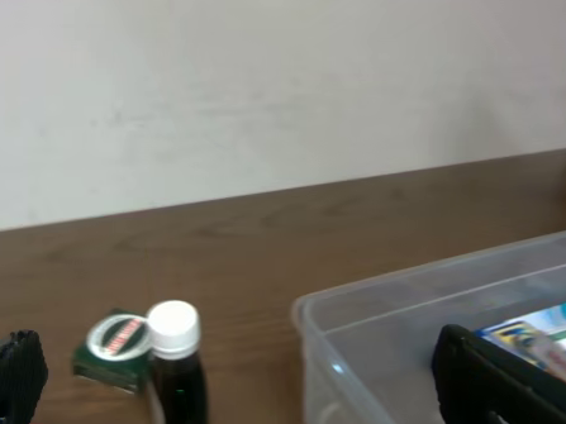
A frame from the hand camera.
Q1. If a waterline drawn on the image rose steadily from its bottom edge, which of the white cap located at (172, 320) or the bottle located at (179, 400) would it reach last?
A1. the white cap

Q2. If the goal is to get the bottle located at (179, 400) nearer the photo's vertical midline, should I tap its right or left side?
A2. left

Q3. If the screen darkens row by row starting at the top, which of the bottle located at (179, 400) or the white cap located at (172, 320) goes dark first?
A3. the white cap

